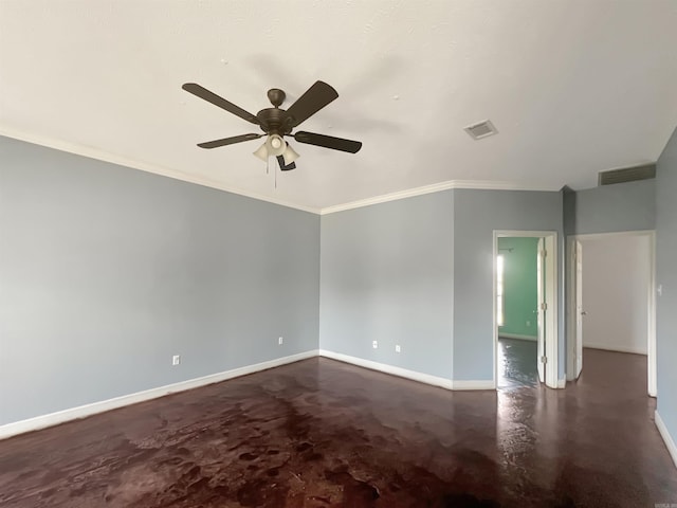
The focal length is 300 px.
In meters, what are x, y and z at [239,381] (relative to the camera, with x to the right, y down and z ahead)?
(-1.36, 1.75, 4.17)

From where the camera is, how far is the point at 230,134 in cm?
278

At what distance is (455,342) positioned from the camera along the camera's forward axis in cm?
398

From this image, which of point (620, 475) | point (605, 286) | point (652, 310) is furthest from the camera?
point (605, 286)

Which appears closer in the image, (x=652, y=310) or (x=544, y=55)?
(x=544, y=55)

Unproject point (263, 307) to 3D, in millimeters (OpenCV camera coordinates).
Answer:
(-1157, 829, 4707)

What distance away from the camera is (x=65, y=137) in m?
2.88

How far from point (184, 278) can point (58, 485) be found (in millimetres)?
2161

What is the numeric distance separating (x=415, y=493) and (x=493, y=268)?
2873mm

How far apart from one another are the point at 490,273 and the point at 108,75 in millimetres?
4290

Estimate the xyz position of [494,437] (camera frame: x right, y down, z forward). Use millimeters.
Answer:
(1411, 1660, 2744)

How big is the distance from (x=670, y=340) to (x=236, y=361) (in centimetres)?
468

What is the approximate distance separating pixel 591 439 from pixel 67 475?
4.26 metres

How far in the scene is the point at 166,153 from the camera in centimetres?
327

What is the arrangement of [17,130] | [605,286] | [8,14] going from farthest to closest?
1. [605,286]
2. [17,130]
3. [8,14]

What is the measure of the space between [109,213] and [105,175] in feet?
1.34

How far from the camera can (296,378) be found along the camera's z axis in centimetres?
432

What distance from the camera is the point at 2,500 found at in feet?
6.39

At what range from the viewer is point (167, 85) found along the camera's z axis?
81.6 inches

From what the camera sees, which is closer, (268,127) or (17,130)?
(268,127)

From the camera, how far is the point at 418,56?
5.80 ft

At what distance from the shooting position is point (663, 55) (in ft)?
5.60

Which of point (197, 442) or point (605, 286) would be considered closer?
point (197, 442)
